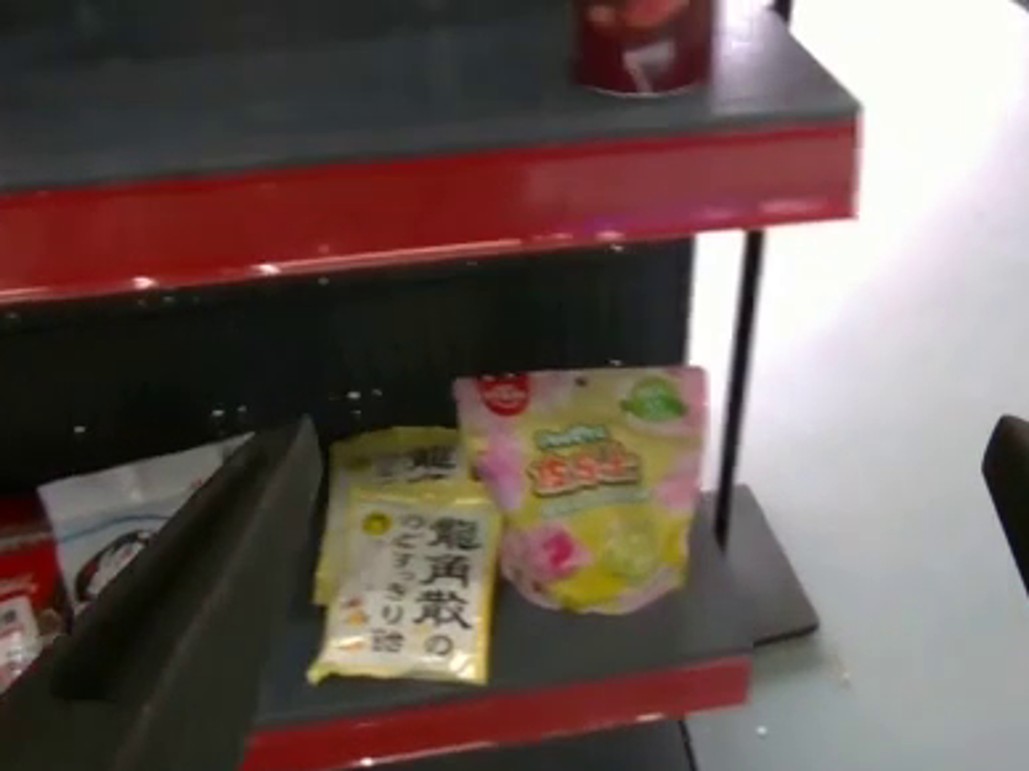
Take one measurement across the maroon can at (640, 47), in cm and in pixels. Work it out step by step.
True size ~ 5.8 cm
Edge pixels: (576, 47), (712, 47)
Size in pixels = 712 - 576 = 136 px
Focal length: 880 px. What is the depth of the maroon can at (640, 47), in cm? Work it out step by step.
Depth = focal length * true size / size in pixels = 880 * 5.8 / 136 = 37.5 cm
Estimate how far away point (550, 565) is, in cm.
66.8
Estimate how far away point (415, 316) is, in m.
0.762
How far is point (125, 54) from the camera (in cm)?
44.3
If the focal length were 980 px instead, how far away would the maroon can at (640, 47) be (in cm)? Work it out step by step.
Depth = focal length * true size / size in pixels = 980 * 5.8 / 136 = 41.8 cm
